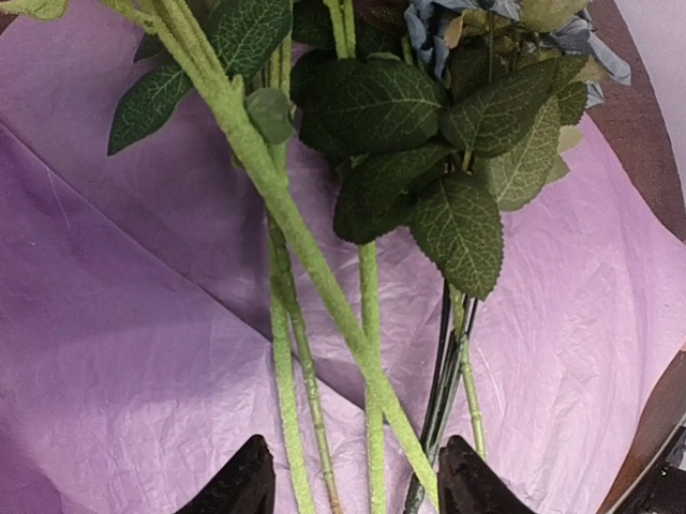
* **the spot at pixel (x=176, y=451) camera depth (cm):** 12.6
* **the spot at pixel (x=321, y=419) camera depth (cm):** 14.9
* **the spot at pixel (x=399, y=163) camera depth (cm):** 11.9
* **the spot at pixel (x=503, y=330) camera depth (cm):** 18.5
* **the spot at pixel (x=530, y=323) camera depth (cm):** 19.4
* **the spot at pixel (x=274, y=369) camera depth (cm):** 14.1
